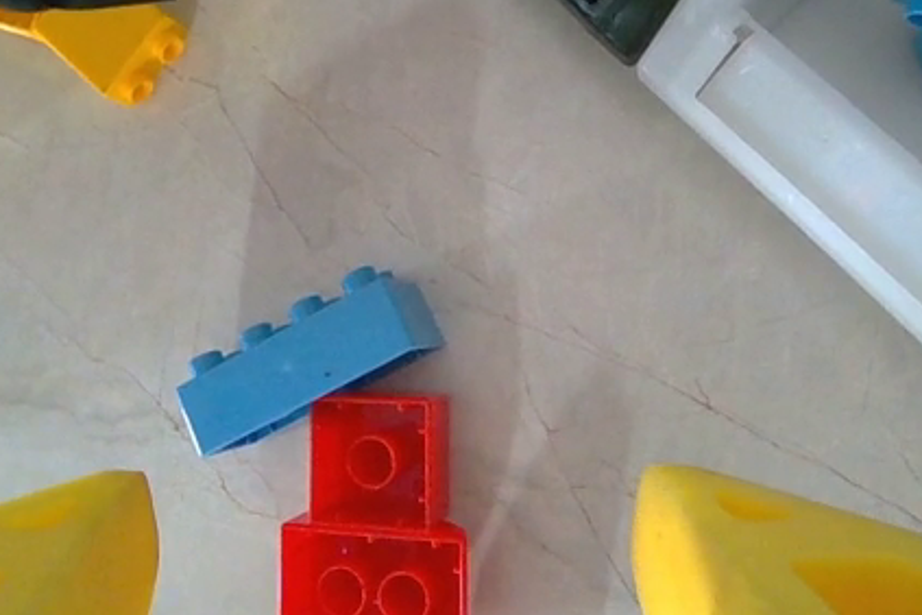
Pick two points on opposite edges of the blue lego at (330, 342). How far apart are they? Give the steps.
Actual size ≈ 6.8 cm
Edges: (186, 418), (422, 295)
Size in the image = sqrt((422 - 186)^2 + (418 - 295)^2) = 266 px
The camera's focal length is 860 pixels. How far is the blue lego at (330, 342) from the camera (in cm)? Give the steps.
Depth = focal length * actual size / size in the image = 860 * 6.8 / 266 = 22.0 cm
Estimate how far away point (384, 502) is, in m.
0.211
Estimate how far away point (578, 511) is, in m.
0.215
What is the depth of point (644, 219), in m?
0.221
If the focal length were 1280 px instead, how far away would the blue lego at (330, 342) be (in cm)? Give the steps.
Depth = focal length * actual size / size in the image = 1280 * 6.8 / 266 = 32.7 cm
